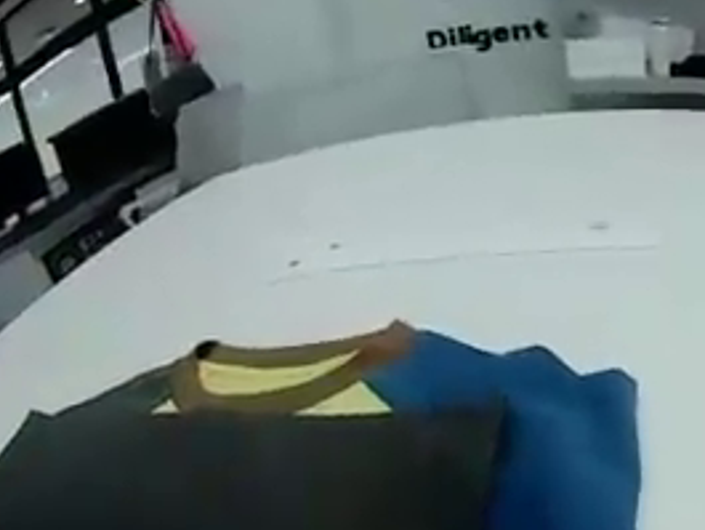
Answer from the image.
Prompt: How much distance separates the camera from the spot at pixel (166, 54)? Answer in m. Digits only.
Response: 2.43

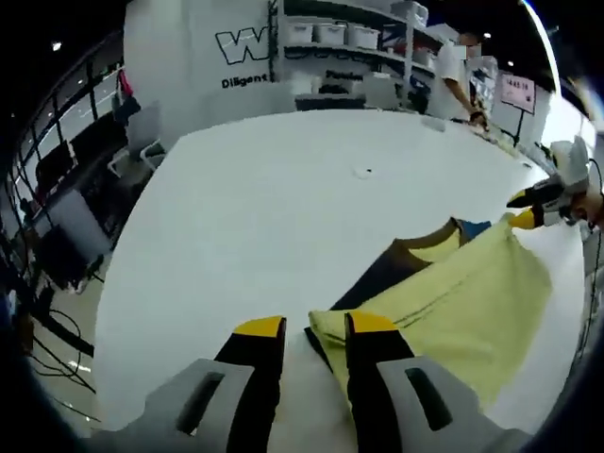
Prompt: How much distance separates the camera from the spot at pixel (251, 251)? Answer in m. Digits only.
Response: 0.20

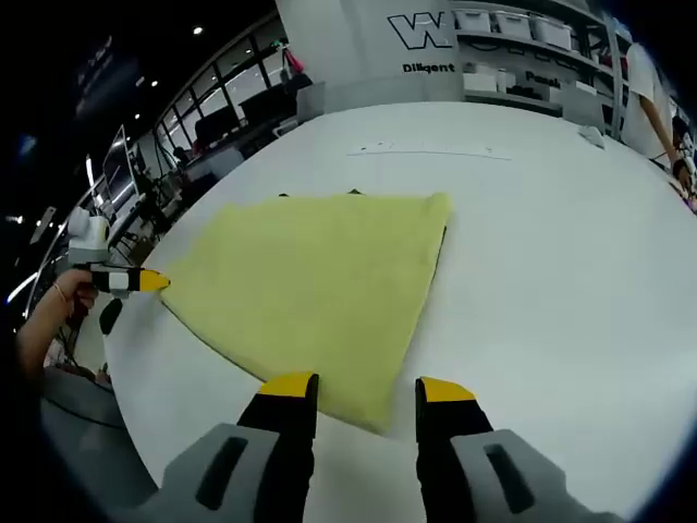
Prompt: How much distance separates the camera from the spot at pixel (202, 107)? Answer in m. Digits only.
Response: 2.83

